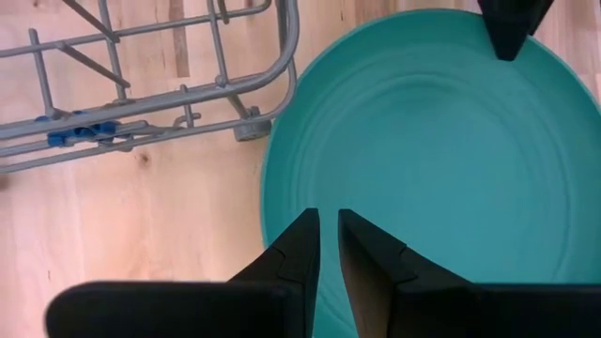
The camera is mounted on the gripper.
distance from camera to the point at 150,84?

Roughly 227 millimeters

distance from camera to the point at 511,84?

Roughly 220 millimeters

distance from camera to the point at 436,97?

Roughly 223 millimeters

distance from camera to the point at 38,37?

Roughly 220 millimeters

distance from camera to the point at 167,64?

Roughly 229 millimeters

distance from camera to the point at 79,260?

Roughly 218 millimeters

